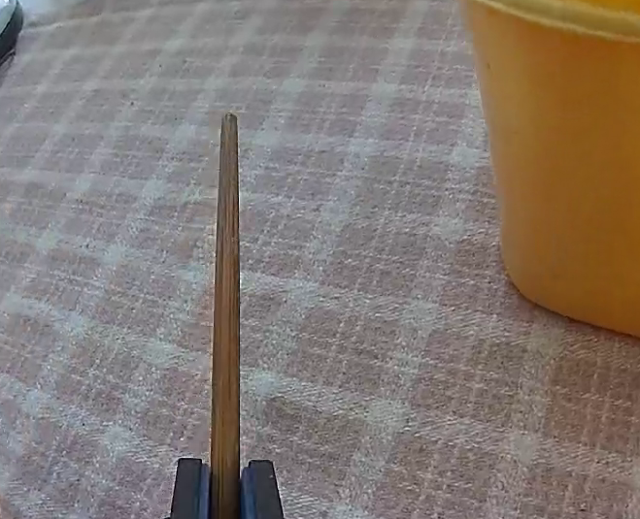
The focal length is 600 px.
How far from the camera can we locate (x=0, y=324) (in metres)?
0.267

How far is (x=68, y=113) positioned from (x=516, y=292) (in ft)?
0.945

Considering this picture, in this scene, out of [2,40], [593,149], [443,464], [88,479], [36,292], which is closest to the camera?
[593,149]

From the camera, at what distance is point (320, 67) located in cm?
31.2

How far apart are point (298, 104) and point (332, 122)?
0.024m

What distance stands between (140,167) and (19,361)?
11.9 cm

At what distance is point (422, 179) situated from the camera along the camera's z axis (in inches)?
10.03

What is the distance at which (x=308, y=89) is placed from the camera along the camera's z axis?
30.4 centimetres

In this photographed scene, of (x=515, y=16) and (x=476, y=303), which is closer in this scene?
(x=515, y=16)

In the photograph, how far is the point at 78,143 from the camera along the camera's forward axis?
0.330 m

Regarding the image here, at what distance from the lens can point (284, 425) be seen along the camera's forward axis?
20.8 centimetres

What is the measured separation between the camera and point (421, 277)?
0.229m

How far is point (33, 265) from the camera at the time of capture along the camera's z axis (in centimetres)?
28.3

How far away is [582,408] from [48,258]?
25.4 cm

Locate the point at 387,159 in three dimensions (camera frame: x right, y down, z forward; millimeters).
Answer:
(31, -45, 265)

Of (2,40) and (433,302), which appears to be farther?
(2,40)

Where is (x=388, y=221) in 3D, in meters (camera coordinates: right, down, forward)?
(0.029, -0.016, 0.247)

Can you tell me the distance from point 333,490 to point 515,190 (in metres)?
0.113

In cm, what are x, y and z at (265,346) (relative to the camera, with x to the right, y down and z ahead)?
(-2.1, 3.3, 22.7)

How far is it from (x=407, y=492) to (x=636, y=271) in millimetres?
101

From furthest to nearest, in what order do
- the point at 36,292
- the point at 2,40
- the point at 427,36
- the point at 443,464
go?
1. the point at 2,40
2. the point at 427,36
3. the point at 36,292
4. the point at 443,464

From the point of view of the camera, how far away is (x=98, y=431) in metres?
0.222

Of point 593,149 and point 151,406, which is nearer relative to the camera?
point 593,149
